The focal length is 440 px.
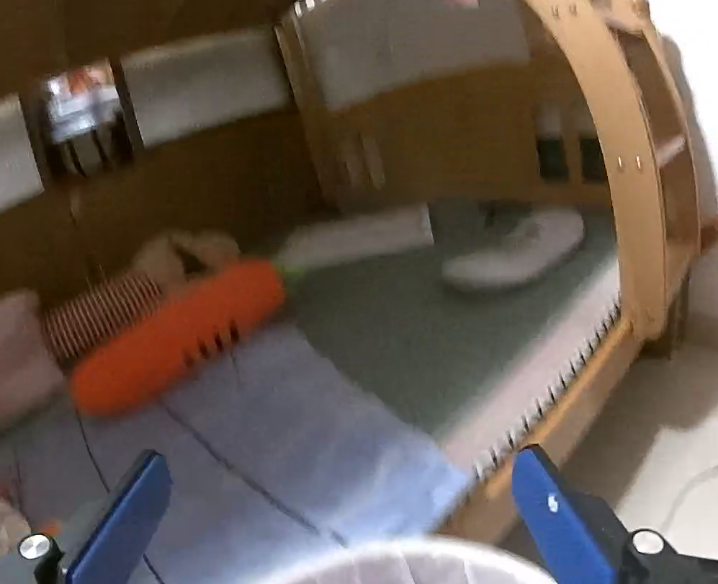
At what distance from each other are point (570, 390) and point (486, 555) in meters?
0.353

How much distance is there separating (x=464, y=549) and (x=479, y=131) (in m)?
1.249

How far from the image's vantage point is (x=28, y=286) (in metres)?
1.252

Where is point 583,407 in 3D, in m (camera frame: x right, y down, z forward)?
(0.324, 0.159, 0.563)

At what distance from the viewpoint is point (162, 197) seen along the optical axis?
155.2 cm

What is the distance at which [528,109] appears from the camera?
1119 millimetres

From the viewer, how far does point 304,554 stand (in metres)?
0.372

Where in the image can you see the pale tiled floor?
(710,511)

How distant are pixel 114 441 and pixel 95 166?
4.317ft

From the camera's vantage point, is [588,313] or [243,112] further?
[243,112]

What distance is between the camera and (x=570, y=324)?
0.659 meters

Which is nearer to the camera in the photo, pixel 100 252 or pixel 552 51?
pixel 552 51

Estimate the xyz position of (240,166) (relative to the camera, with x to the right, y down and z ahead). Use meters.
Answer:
(-0.484, -0.525, 1.742)

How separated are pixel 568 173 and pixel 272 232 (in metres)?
1.191

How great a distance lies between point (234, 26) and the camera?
5.080 feet

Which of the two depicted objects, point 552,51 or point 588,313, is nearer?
point 588,313

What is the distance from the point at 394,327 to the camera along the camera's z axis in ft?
2.565

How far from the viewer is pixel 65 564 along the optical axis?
0.059 m
